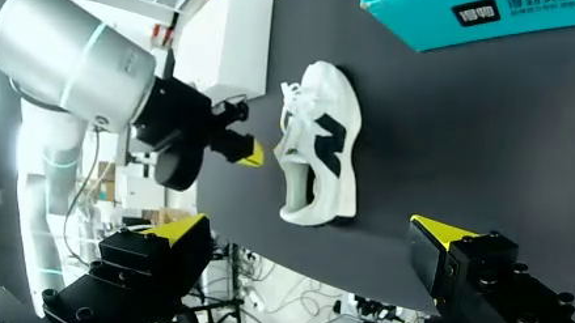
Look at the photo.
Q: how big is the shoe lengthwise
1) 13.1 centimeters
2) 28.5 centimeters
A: 2)
